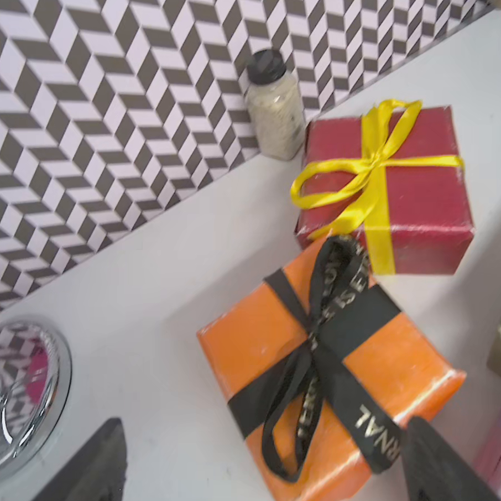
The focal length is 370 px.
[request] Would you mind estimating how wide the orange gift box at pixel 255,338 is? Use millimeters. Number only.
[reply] 127
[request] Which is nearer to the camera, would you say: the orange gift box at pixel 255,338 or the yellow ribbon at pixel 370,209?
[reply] orange gift box
